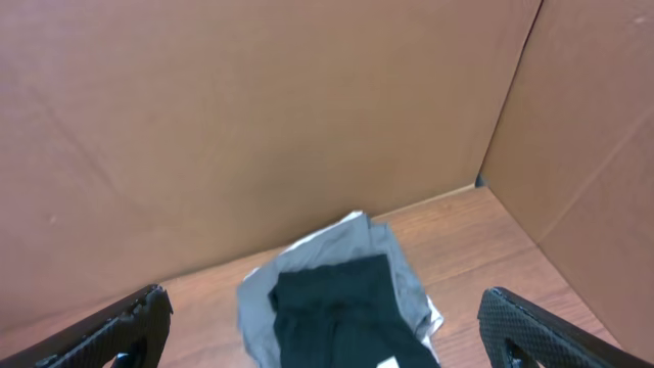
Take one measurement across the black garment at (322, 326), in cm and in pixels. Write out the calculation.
Actual size ≈ 18.5 cm
Edges: (276, 335), (399, 312)
Size in pixels = √((399 − 276)² + (335 − 312)²) = 125 px
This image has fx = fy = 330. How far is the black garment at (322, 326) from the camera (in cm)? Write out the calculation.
Depth = focal length × actual size ÷ size in pixels = 330 × 18.5 ÷ 125 = 48.8 cm
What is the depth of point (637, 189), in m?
0.424
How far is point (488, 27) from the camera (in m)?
0.467
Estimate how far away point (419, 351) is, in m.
0.452
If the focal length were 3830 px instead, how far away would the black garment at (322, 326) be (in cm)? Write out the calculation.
Depth = focal length × actual size ÷ size in pixels = 3830 × 18.5 ÷ 125 = 566.8 cm
